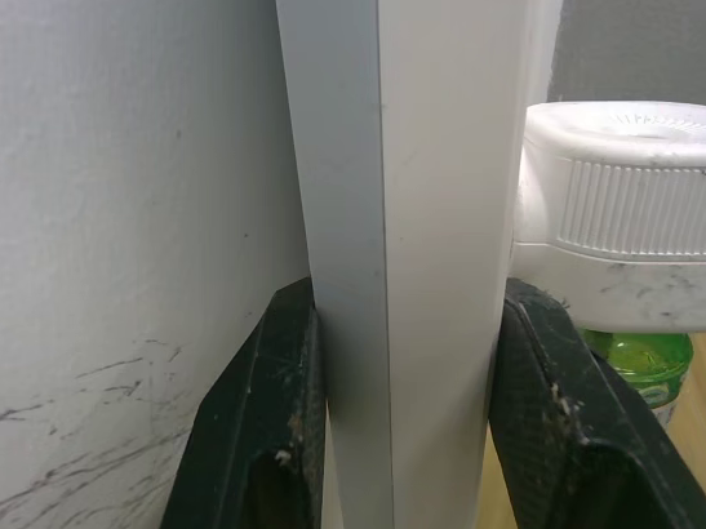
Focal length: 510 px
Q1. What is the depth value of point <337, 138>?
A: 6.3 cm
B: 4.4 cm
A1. A

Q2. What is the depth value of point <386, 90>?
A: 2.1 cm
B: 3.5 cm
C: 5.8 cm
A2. C

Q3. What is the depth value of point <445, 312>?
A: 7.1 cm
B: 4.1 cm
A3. A

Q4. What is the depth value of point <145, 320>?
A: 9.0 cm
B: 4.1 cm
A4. A

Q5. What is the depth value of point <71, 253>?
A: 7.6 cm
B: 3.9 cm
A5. A

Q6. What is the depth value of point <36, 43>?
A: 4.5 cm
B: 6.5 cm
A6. B

